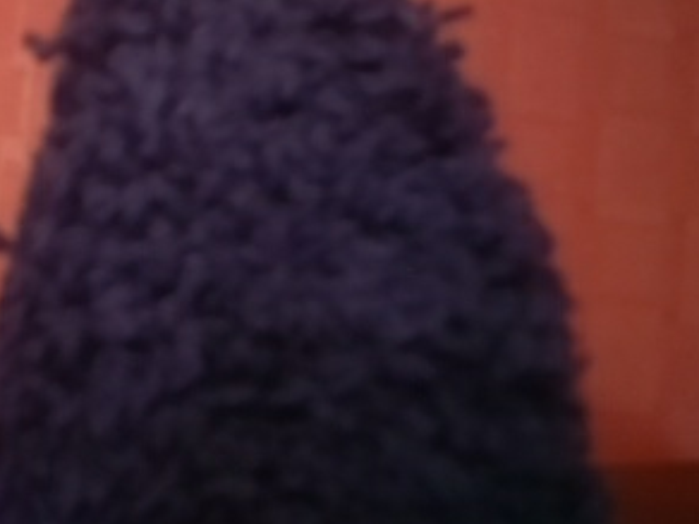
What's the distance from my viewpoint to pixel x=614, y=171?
around 71 mm

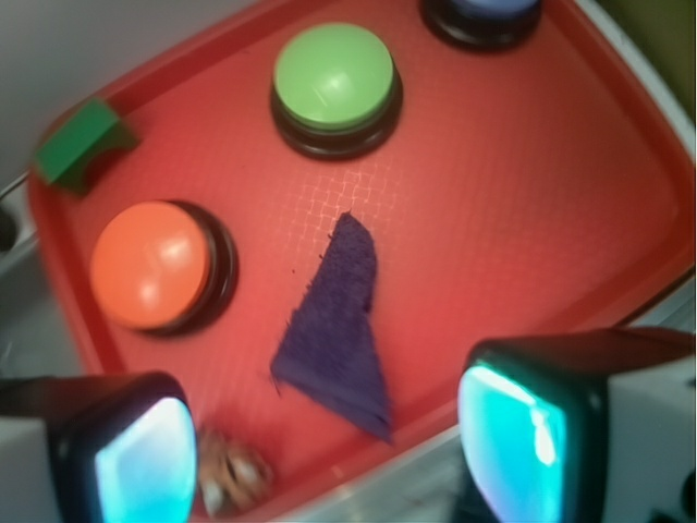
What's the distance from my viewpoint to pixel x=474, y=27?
around 232 mm

